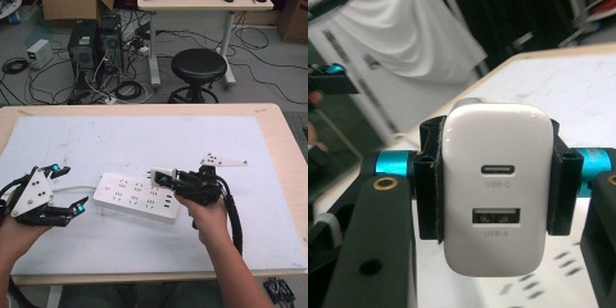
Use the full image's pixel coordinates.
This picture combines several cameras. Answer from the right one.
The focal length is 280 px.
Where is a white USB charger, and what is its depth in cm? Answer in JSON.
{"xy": [497, 186], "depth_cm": 9.0}
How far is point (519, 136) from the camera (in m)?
0.086
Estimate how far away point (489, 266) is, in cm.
9.6
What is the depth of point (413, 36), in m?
2.005
